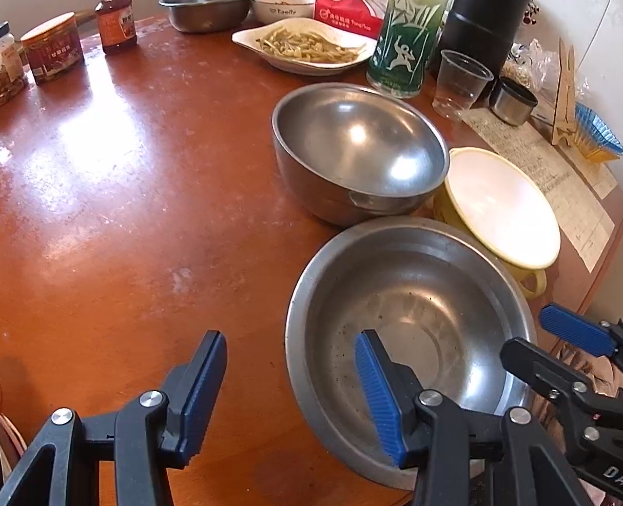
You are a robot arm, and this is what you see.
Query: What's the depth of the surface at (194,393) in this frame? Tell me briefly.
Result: The surface at (194,393) sits about 7.8 centimeters away.
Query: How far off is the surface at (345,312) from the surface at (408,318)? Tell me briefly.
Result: Best guess: 4.5 centimeters.
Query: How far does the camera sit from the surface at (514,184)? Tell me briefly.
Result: Around 23.0 centimeters.
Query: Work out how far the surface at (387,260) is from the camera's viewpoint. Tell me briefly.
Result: Somewhere near 18.0 centimeters.
